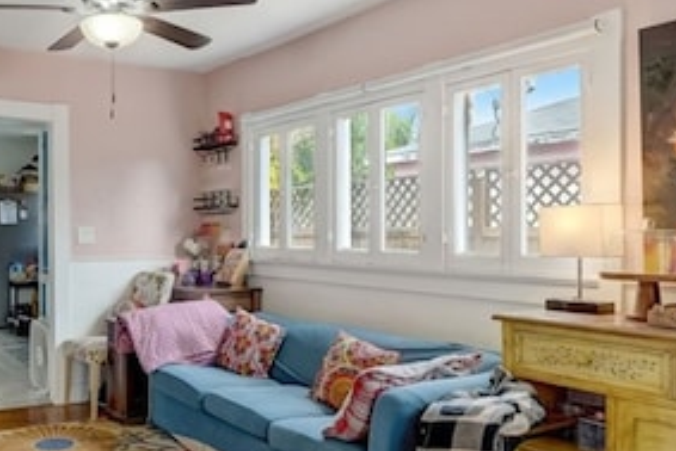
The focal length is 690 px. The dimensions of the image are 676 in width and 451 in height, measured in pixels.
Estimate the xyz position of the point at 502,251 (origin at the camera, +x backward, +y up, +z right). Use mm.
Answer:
(-3521, -129, 730)

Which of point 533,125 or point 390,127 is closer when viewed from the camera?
point 533,125

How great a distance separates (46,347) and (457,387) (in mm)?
3261

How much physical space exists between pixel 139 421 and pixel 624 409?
2.87 metres

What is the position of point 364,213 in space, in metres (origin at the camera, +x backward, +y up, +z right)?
(-4.28, 0.07, 0.12)

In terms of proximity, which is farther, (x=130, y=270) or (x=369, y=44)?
(x=130, y=270)

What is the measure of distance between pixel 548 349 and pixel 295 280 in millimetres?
2209

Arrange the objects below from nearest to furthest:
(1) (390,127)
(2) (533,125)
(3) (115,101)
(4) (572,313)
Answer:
(4) (572,313) → (2) (533,125) → (1) (390,127) → (3) (115,101)

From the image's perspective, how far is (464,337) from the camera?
3.67 metres

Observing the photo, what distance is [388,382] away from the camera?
2753 millimetres

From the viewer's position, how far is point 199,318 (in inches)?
169

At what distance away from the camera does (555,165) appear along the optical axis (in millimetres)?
3383

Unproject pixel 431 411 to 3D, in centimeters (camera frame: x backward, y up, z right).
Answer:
(-253, -65, 30)

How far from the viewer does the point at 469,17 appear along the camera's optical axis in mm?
3694

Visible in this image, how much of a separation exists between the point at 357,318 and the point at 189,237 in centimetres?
189

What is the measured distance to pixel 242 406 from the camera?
3.25 meters

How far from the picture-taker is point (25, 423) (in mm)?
4116

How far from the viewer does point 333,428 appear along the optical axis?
9.23 feet

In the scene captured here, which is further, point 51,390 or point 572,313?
point 51,390

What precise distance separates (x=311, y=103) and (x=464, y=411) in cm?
258

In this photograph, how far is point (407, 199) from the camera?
13.2 feet

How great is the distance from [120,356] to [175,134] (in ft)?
6.53

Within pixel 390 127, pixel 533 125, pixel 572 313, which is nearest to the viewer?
pixel 572 313
